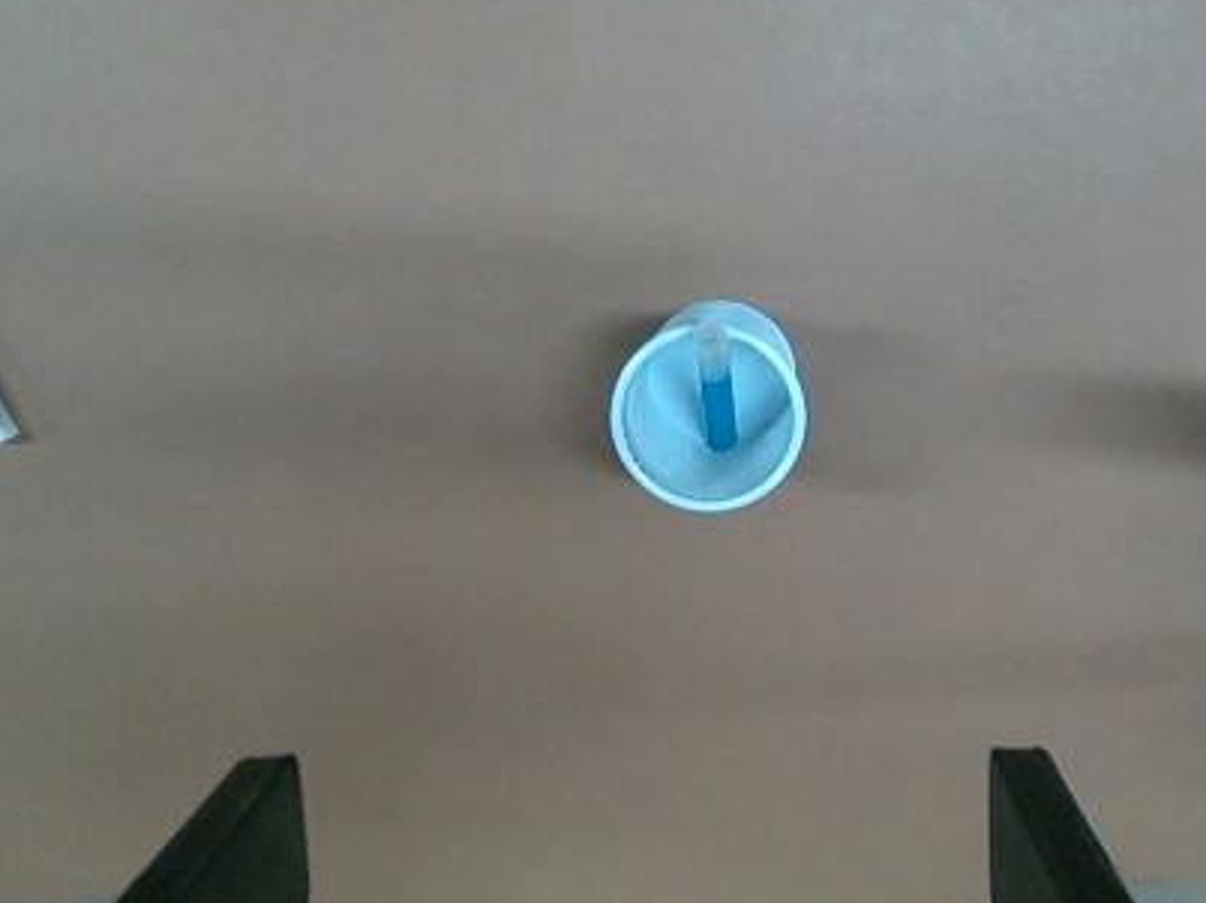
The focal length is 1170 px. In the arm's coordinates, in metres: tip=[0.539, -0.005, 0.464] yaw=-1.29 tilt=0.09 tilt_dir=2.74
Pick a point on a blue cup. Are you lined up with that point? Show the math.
Blue cup: pixel (661, 451)
Going straight down, the gripper lands at: (745, 296)
Gap right in the image: about -0.041 m
Gap up in the image: about -0.071 m
Image right, in the arm's axes = (cos(yaw), sin(yaw)) = (cos(-1.29), sin(-1.29)) = (0.277, -0.961)
Image up, in the arm's axes = (-sin(yaw), cos(yaw)) = (0.961, 0.277)
Move = gap right * image right + gap up * image up = -0.041 * (0.277, -0.961) + (-0.071) * (0.961, 0.277) = (-0.080, 0.020) m
New position = tip + move = (0.539, -0.005) + (-0.080, 0.020) = (0.459, 0.015) m
Distance to move = sqrt((-0.080)^2 + 0.020^2) = 0.082 m
Lined up (within 0.02 m)? 0.082 >= 0.02, so no
